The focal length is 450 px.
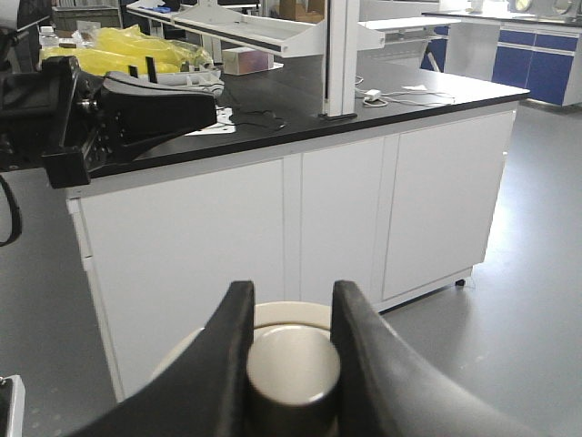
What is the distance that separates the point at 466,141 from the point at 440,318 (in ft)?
2.138

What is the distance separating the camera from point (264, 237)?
1279 mm

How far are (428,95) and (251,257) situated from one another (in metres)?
0.808

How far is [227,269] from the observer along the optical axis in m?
1.264

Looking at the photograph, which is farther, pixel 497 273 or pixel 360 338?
pixel 497 273

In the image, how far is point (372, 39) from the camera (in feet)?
4.260

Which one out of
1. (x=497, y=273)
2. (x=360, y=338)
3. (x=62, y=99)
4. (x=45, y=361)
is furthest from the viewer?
(x=497, y=273)

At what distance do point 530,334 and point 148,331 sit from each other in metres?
1.279

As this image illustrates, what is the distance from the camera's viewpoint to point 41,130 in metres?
0.278

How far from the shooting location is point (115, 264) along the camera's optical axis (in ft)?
3.630

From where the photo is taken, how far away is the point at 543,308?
5.627ft

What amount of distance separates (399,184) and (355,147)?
24.1 centimetres

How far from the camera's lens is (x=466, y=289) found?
1824mm

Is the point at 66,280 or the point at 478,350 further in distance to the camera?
the point at 66,280

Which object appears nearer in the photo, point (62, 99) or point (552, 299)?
point (62, 99)

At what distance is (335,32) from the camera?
3.894ft

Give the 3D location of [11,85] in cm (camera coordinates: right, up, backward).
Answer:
(-17.8, 7.3, -28.4)

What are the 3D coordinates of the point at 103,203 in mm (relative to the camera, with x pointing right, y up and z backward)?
(-434, -5, -1028)

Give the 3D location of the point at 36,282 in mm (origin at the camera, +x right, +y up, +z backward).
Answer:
(-1060, -336, -1864)

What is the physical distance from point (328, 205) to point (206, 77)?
0.652 meters

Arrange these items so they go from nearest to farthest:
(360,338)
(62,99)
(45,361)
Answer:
(360,338) < (62,99) < (45,361)

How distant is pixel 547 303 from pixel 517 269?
0.223 meters

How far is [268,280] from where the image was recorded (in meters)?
1.352
